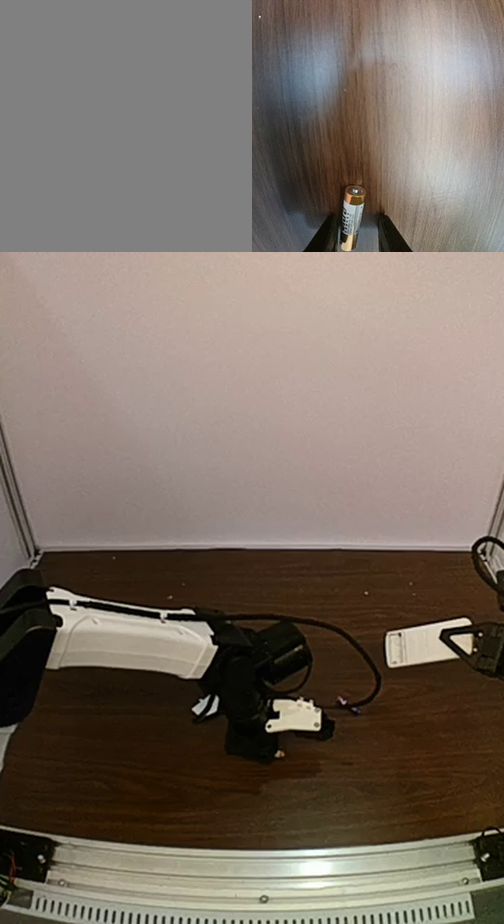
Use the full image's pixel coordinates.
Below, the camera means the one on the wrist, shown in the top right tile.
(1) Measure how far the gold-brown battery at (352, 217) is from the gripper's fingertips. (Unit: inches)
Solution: 0.5in
